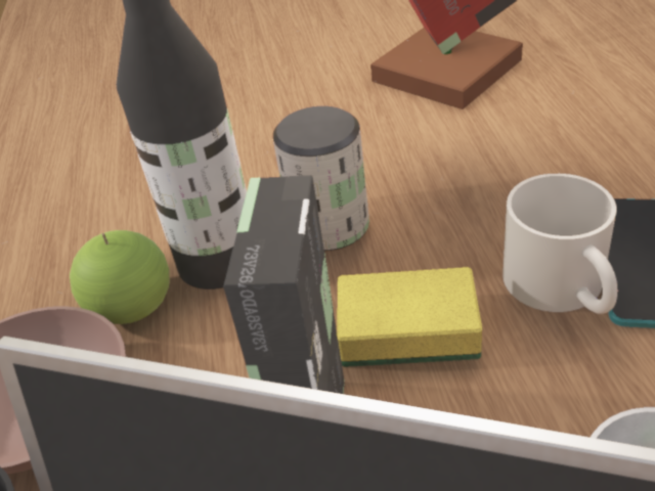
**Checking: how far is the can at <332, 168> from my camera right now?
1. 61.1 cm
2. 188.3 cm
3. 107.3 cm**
1

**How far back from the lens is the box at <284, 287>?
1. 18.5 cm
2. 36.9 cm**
2

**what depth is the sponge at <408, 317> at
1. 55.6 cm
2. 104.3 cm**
1

